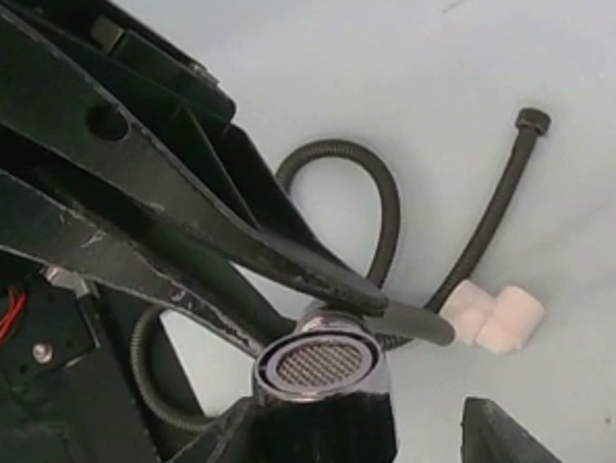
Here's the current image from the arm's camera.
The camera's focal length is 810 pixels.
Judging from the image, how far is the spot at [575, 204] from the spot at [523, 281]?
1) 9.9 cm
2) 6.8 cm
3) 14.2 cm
2) 6.8 cm
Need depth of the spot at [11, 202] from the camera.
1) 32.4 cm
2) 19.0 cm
2) 19.0 cm
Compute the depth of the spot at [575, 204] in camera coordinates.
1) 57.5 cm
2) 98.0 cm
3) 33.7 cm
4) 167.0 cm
1) 57.5 cm
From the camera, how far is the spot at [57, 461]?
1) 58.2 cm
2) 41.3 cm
1) 58.2 cm
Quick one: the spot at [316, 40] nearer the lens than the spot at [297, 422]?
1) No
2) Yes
1) No
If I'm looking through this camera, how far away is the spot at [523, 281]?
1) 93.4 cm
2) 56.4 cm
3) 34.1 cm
2) 56.4 cm
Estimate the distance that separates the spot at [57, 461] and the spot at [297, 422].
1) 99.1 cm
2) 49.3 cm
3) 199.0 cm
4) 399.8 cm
2) 49.3 cm
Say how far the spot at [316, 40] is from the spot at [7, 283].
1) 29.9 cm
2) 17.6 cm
1) 29.9 cm
